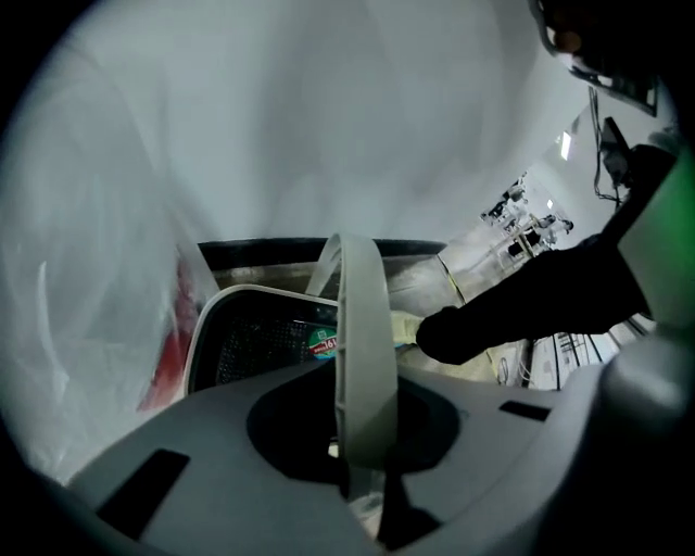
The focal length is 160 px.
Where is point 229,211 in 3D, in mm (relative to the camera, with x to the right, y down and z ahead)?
(-222, -128, 262)

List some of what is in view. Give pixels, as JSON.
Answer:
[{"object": "container", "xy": [361, 326]}, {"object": "green-red sticker", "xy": [325, 344]}]

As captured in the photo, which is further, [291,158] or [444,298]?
[444,298]

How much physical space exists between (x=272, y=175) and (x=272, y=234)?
15.0 cm

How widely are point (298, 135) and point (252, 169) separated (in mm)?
90

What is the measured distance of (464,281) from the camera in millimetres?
950

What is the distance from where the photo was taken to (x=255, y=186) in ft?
0.795

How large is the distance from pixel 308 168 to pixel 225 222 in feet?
0.643

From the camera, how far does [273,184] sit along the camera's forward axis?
25.1 cm

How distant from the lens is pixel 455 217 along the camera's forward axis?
1.862ft

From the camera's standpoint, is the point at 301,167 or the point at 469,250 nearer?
the point at 301,167

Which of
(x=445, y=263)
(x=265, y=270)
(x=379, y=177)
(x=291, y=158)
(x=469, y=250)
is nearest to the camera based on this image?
(x=291, y=158)

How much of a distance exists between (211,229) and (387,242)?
0.523 metres

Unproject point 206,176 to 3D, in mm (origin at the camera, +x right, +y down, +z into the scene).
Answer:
(-219, -160, 187)

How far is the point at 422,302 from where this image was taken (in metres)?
0.720

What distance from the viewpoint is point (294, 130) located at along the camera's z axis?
7.23 inches

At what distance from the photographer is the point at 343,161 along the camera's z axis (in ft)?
0.838

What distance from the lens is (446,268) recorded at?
902 millimetres
